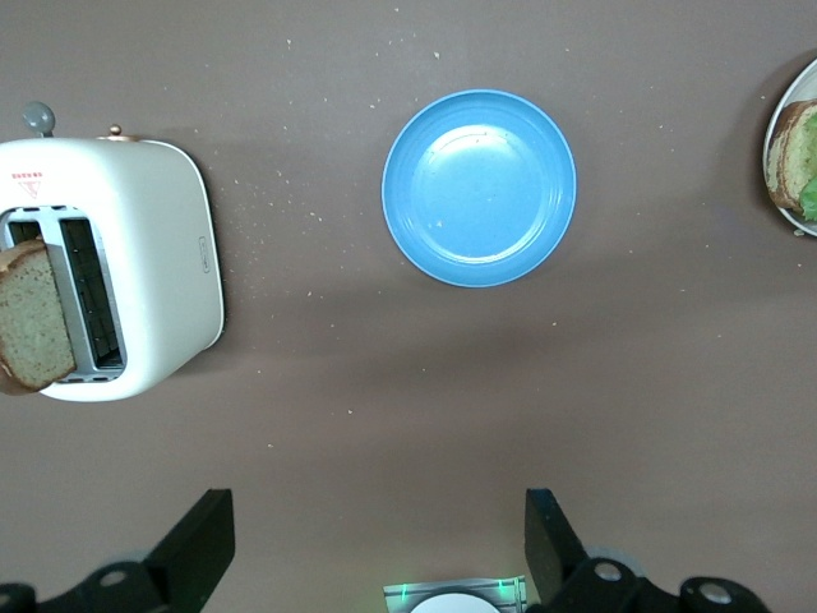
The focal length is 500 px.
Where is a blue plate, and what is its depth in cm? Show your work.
Pixel: (480, 171)
Edges: (478, 91), (478, 286)
Size in pixels = 286 - 91 = 195 px
Real size ~ 19.8 cm
Depth = focal length * real size / size in pixels = 500 * 19.8 / 195 = 50.8 cm
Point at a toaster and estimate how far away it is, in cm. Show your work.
Pixel: (118, 207)
Edges: (91, 138), (130, 394)
Size in pixels = sqrt((130 - 91)**2 + (394 - 138)**2) = 259 px
Real size ~ 21.5 cm
Depth = focal length * real size / size in pixels = 500 * 21.5 / 259 = 41.5 cm
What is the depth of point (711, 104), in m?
0.501
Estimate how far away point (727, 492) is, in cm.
62.8
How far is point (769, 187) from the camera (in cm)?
49.8
